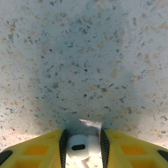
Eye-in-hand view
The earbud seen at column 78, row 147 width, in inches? 0.6
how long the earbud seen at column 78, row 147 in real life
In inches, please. 0.8
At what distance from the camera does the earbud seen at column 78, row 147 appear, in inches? 3.2
